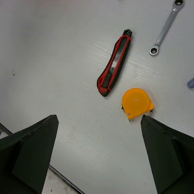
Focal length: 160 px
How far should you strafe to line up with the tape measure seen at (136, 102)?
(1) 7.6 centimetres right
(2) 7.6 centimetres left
(1) 7.6 centimetres right

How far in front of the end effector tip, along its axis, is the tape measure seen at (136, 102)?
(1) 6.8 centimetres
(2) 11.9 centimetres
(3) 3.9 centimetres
(2) 11.9 centimetres

